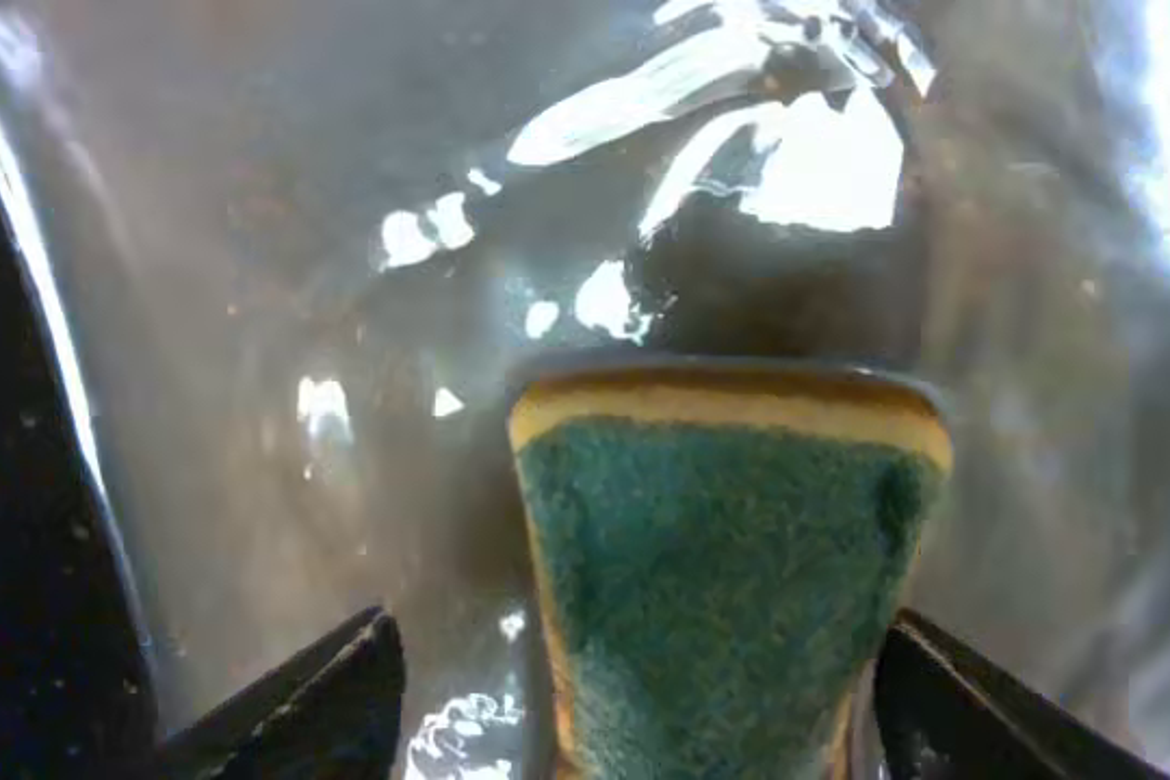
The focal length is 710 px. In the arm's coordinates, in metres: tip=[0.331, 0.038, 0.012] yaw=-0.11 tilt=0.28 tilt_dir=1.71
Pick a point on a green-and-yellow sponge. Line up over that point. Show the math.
Green-and-yellow sponge: pixel (731, 566)
Spot straight below the gripper: (635, 645)
Gap right in the picture ≈ 0.013 m
Gap up in the picture ≈ 0.013 m
Picture right, in the arm's axes = (cos(yaw), sin(yaw)) = (cos(-0.11), sin(-0.11)) = (0.994, -0.110)
Picture up, in the arm's axes = (-sin(yaw), cos(yaw)) = (0.110, 0.994)
Move = gap right * picture right + gap up * picture up = 0.013 * (0.994, -0.110) + 0.013 * (0.110, 0.994) = (0.014, 0.011) m
Target = tip + move = (0.331, 0.038) + (0.014, 0.011) = (0.345, 0.049) m
Distance to move = sqrt(0.014^2 + 0.011^2) = 0.018 m
Lined up before moving (within 0.02 m)? 0.018 < 0.02, so yes
